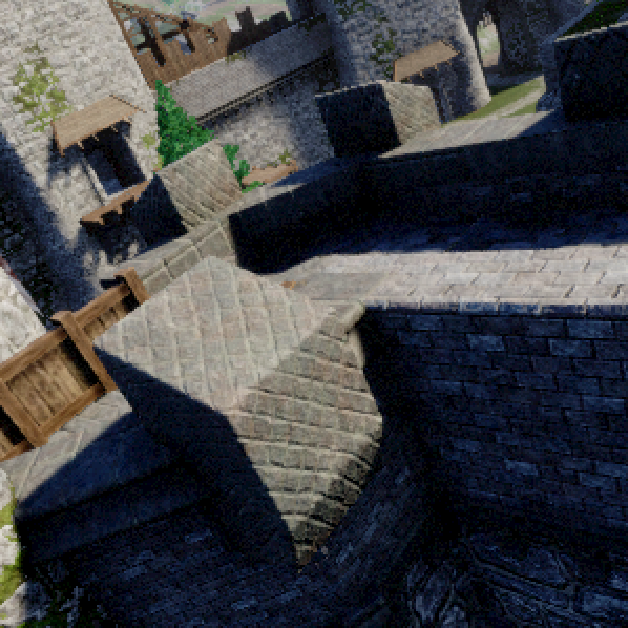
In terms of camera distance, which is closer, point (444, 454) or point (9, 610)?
point (9, 610)

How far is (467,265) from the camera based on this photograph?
20.7 ft

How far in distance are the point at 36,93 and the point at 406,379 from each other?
1486 inches

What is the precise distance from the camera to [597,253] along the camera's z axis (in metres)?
5.58

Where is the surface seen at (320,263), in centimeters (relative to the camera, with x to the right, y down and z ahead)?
(14, -74, 1066)

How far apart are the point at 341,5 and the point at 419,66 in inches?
283

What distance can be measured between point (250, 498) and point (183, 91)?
150 ft

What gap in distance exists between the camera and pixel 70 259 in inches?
1575

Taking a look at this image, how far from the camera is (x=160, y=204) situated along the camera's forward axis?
425 inches

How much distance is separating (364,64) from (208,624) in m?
51.0

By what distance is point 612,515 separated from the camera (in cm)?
594

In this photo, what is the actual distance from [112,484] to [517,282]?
373 cm

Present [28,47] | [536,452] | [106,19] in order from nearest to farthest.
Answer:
[536,452], [28,47], [106,19]

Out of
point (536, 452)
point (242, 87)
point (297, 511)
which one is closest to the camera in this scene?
point (297, 511)

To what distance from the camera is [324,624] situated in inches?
253

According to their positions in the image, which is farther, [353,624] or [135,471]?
[353,624]

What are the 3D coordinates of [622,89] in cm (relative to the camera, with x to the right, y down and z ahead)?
(370, -264, 808)

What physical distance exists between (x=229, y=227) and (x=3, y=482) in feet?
20.2

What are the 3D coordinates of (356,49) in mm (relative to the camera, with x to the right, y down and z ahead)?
(3340, -19118, 51797)

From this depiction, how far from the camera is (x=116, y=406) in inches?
353

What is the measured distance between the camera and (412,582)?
8014mm

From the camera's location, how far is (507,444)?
6.28m

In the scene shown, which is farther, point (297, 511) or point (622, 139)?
point (622, 139)
